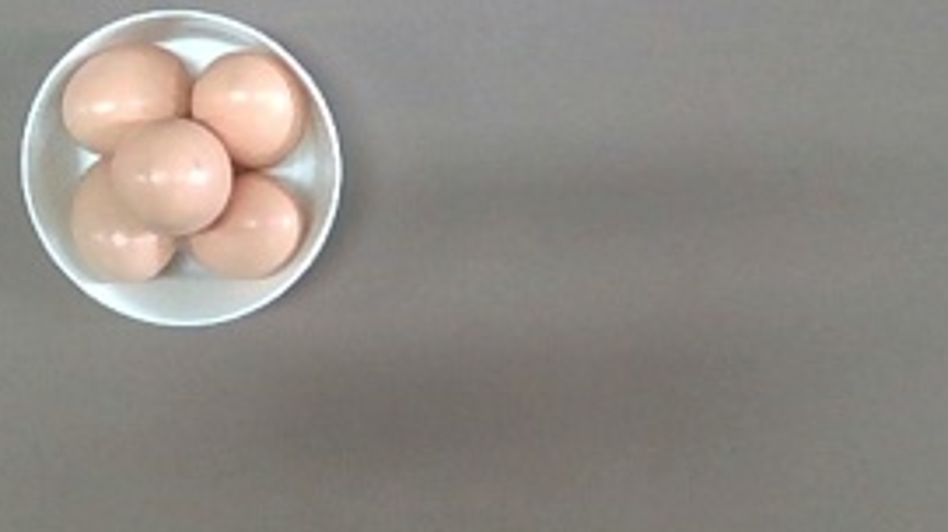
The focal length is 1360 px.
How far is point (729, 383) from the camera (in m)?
0.564
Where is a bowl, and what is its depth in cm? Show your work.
Pixel: (187, 292)
Edge pixels: (22, 169), (341, 169)
Span in the image = 341 − 22 = 319 px
True span ≈ 12.0 cm
Distance from the camera = focal length × true span / span in the image = 1360 × 12.0 / 319 = 51.2 cm
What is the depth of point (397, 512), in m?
0.572
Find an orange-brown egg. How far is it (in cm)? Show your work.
Pixel: (250, 96)
Edge pixels: (210, 65), (292, 147)
Span in the image = √((292 − 210)² + (147 − 65)²) = 116 px
True span ≈ 4.3 cm
Distance from the camera = focal length × true span / span in the image = 1360 × 4.3 / 116 = 50.4 cm
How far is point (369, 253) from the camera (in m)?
0.554
